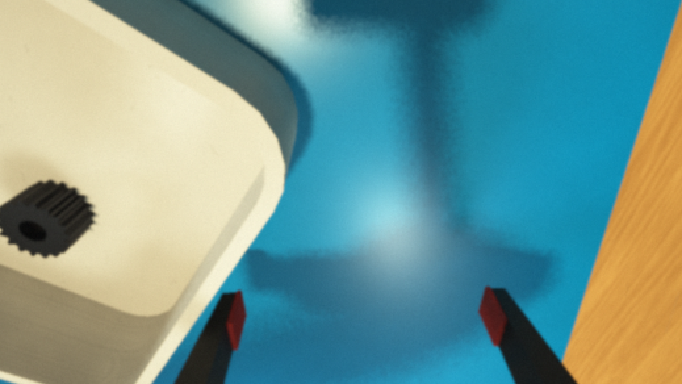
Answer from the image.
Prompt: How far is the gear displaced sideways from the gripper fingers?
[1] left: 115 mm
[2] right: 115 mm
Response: [1] left: 115 mm

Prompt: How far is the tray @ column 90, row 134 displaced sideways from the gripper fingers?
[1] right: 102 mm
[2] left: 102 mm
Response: [2] left: 102 mm

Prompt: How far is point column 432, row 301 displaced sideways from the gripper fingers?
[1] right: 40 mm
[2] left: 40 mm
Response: [1] right: 40 mm

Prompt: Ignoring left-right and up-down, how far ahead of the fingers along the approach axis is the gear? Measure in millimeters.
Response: 8 mm

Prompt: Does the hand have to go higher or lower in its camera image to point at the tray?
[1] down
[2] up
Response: [2] up

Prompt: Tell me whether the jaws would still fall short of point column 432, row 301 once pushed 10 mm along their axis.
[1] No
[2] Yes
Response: [2] Yes

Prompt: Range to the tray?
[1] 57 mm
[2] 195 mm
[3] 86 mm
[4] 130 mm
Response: [4] 130 mm

